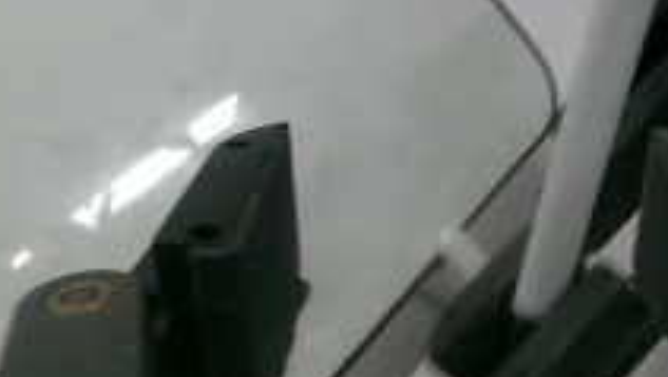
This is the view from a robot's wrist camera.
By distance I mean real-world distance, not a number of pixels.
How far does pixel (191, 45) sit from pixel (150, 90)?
Close to 0.022 meters.
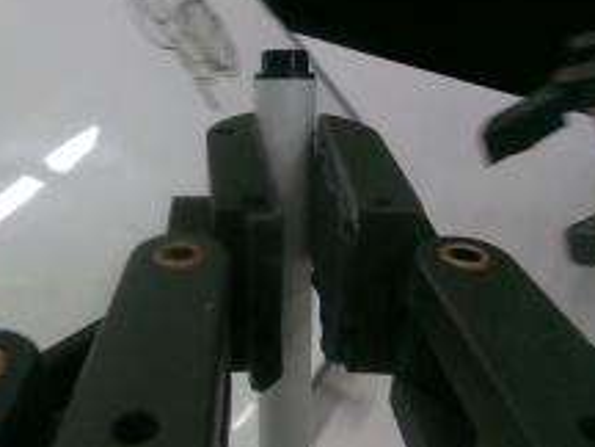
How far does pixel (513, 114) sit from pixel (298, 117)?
Close to 0.221 meters.
